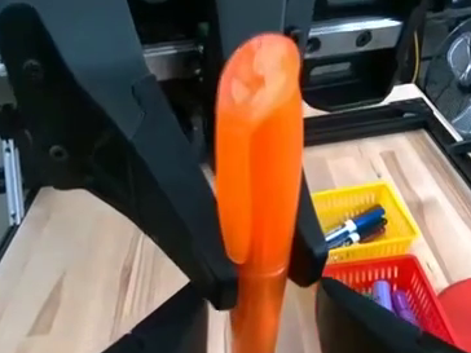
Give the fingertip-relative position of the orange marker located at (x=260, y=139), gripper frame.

Left 0.2 inches, then up 1.8 inches, then back 1.4 inches

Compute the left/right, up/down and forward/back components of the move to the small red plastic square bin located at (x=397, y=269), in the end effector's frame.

Right 7.0 inches, then down 6.2 inches, then forward 12.5 inches

